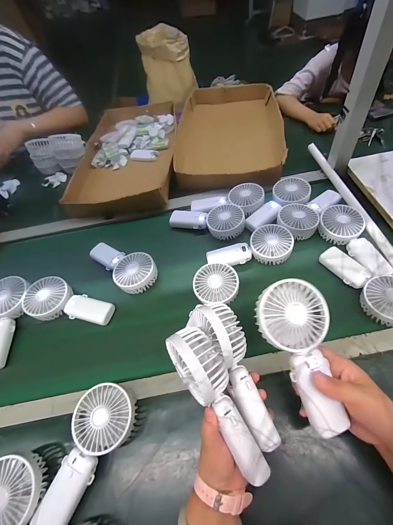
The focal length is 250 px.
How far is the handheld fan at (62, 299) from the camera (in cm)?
51.4
